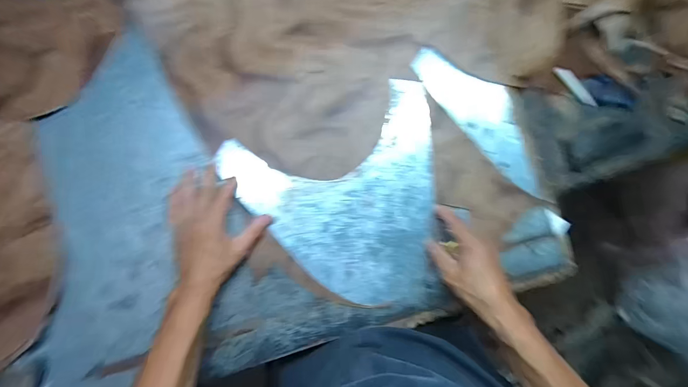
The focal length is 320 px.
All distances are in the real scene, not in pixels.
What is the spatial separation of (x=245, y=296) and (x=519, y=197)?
0.41 metres

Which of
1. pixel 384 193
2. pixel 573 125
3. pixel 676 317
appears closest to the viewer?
pixel 384 193

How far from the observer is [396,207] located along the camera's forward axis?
455 millimetres

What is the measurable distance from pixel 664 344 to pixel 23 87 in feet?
6.40

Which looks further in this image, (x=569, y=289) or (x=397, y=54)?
(x=569, y=289)

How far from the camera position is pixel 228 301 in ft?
1.39

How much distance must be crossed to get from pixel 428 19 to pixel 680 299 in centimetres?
152.0

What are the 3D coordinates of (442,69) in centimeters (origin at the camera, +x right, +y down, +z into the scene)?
(15.0, -18.9, 48.6)

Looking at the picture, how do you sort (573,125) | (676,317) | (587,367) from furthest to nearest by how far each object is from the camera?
(587,367) → (676,317) → (573,125)

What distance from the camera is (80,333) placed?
0.40m

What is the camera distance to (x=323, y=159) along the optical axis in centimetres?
45.9

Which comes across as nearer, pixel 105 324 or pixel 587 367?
pixel 105 324

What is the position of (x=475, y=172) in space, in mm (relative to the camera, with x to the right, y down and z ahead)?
(195, -32, 475)

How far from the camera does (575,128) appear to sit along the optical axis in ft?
1.71

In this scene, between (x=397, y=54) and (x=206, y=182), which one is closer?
(x=206, y=182)

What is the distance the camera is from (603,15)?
508 millimetres

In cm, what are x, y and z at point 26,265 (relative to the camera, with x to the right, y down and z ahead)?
(-39.2, 8.9, 39.4)

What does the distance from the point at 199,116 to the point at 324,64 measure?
0.19 meters

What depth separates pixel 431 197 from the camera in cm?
46.2

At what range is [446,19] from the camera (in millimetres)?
489

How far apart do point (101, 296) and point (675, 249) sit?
1897 millimetres

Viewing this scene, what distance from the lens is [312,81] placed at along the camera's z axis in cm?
45.0

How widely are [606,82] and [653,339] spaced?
128.9cm
